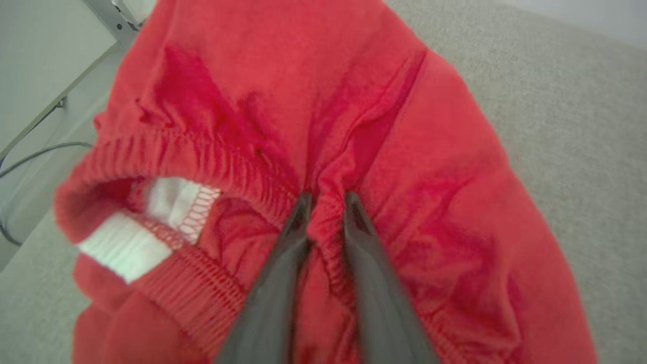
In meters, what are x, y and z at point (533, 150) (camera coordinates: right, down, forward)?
(0.087, -0.018, 0.099)

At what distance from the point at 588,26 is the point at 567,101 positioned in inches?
3.04

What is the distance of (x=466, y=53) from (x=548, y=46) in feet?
0.158

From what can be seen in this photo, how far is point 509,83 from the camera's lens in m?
0.113

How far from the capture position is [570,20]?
0.447 feet

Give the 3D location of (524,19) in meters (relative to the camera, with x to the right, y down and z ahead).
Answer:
(0.115, -0.099, 0.133)

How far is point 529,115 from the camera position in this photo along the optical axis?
4.17 inches

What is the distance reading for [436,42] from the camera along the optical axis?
4.96 inches

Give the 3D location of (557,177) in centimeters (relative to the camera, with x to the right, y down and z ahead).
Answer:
(9.3, -0.6, 9.5)

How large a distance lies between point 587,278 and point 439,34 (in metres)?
0.128

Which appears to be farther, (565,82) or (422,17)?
(422,17)

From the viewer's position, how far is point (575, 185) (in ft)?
0.306

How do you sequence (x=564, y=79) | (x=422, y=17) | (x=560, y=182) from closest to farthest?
(x=560, y=182)
(x=564, y=79)
(x=422, y=17)

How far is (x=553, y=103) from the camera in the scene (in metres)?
0.108

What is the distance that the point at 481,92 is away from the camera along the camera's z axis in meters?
0.111

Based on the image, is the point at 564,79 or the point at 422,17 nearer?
the point at 564,79

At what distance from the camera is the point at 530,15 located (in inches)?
5.33

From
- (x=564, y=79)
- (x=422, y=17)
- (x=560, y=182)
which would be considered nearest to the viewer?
(x=560, y=182)

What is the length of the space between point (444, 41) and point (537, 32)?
5.6 cm

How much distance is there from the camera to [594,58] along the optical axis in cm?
12.1

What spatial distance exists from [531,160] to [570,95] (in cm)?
4.8
